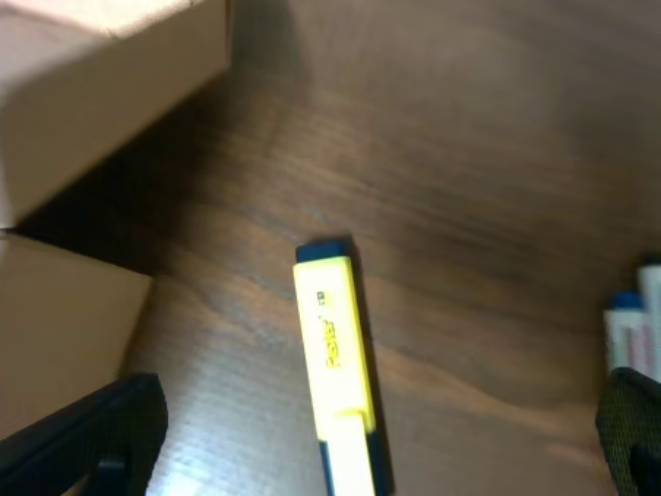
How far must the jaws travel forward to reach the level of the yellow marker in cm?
9.8
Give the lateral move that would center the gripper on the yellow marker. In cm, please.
1.9 to the left
